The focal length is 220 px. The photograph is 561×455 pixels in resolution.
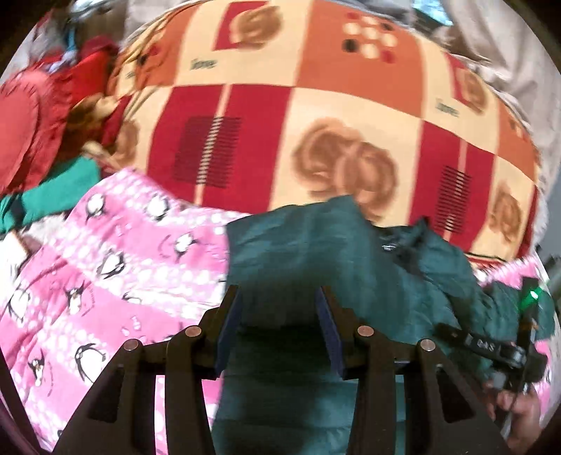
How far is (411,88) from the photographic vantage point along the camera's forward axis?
0.955 feet

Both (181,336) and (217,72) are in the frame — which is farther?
(217,72)

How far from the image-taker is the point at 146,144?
35.2 cm

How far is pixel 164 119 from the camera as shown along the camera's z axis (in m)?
0.348

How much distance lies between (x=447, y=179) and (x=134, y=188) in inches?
23.80

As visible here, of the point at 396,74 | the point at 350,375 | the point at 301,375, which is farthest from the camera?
the point at 396,74

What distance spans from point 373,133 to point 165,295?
409 mm

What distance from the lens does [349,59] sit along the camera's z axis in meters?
0.289

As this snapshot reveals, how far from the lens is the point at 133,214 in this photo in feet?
0.979

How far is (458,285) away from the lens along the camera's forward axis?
30.3 centimetres

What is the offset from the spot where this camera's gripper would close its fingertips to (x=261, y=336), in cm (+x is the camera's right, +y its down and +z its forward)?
(-1.9, 6.4, 6.2)

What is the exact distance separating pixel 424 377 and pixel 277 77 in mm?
441

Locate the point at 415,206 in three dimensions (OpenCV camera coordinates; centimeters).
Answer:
(26.0, -5.4, 35.8)

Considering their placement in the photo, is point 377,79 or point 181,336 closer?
point 181,336

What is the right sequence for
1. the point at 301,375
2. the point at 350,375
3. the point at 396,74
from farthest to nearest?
the point at 396,74 > the point at 301,375 > the point at 350,375

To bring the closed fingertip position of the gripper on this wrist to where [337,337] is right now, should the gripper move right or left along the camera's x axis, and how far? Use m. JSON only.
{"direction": "right", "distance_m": 0.022}

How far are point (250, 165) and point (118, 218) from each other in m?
0.245

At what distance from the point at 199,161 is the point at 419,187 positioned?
1.381 ft

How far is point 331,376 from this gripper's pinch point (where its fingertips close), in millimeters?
120

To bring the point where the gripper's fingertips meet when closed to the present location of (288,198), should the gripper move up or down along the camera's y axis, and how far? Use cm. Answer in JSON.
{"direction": "up", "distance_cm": 9.7}

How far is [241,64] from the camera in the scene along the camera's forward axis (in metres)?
0.317

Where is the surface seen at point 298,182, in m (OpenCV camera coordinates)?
(0.029, -0.089, 0.360)

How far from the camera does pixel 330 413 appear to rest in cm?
14.2

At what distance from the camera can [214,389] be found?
0.157 m

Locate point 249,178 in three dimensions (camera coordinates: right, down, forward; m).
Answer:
(-0.056, -0.098, 0.365)

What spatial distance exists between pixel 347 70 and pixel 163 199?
16.32 inches
